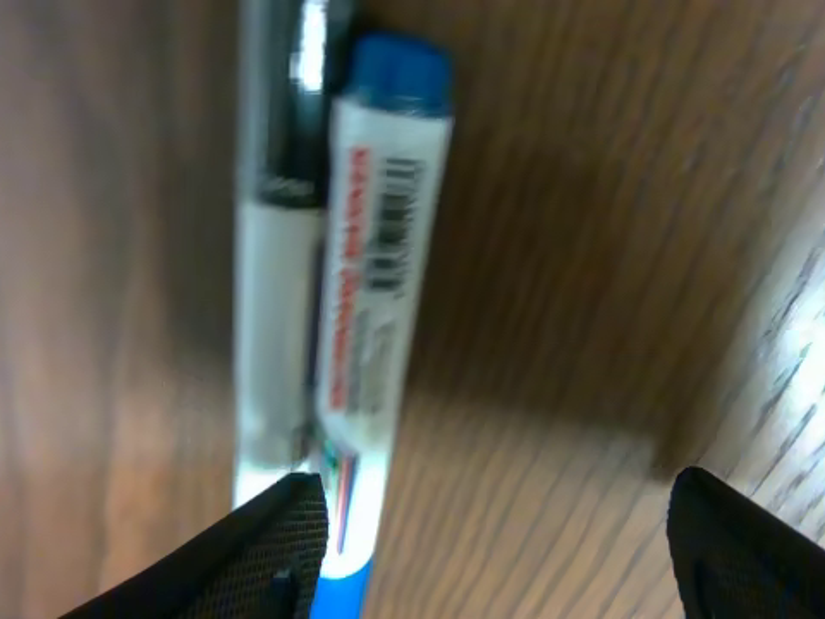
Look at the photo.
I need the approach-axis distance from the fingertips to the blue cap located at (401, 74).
1.0 centimeters or so.
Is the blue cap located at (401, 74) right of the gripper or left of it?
Left for the blue cap located at (401, 74).
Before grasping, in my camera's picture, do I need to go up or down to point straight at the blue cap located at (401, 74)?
That's a move up.
